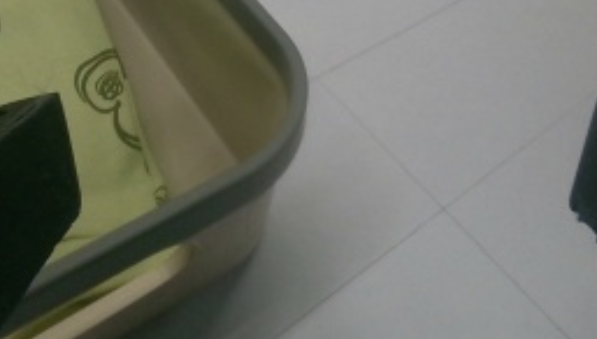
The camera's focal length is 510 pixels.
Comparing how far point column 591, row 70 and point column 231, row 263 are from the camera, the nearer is point column 231, row 263.
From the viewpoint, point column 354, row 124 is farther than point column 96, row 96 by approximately 0.039 m.
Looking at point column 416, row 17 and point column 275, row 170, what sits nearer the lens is point column 275, row 170.
